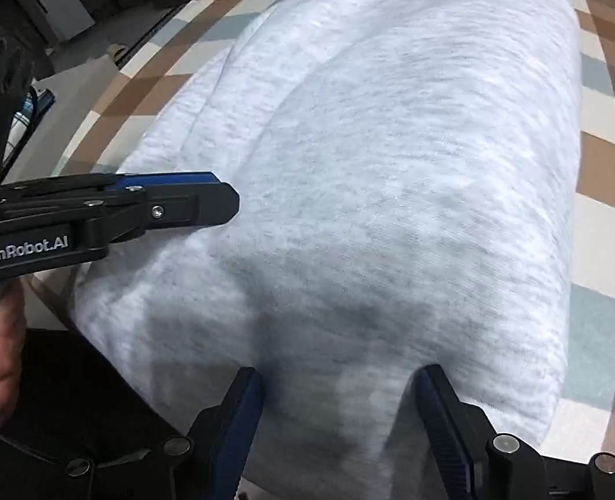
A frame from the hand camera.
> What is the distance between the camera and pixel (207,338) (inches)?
5.8 in
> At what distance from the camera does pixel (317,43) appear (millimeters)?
196 mm
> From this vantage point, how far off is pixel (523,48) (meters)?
0.131 m
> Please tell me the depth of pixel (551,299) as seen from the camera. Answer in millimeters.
97 mm
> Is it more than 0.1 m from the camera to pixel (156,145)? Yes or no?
Yes
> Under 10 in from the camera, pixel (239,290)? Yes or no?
Yes
